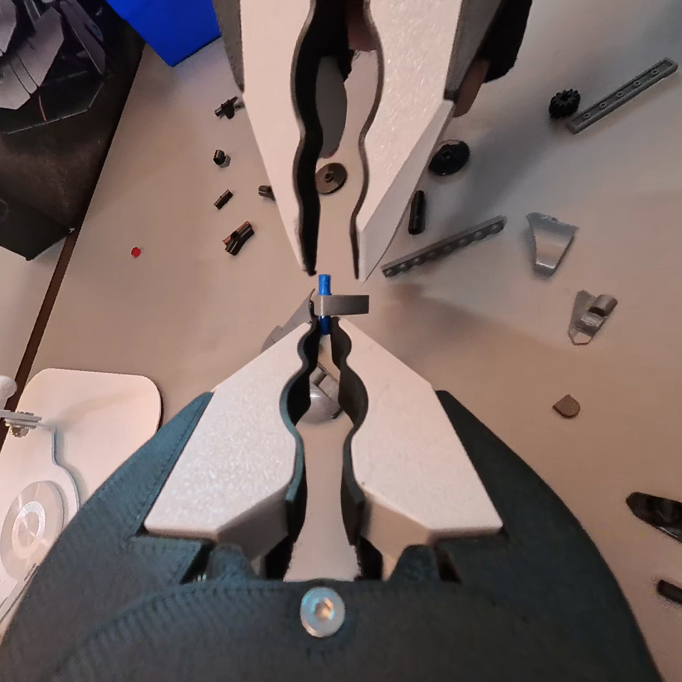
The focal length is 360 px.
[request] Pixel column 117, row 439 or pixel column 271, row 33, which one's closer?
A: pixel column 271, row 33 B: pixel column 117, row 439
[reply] A
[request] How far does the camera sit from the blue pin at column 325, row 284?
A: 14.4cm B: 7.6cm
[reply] A
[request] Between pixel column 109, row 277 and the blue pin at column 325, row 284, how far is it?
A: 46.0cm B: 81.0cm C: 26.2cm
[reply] C
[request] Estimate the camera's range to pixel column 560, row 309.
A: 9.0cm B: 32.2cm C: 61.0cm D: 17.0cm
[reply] D
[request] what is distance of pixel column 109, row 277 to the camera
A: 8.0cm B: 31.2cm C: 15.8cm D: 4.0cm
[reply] B
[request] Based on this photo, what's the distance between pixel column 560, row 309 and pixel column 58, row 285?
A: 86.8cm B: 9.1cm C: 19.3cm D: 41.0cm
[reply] D
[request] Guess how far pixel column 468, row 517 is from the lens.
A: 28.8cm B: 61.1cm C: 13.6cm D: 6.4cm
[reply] D
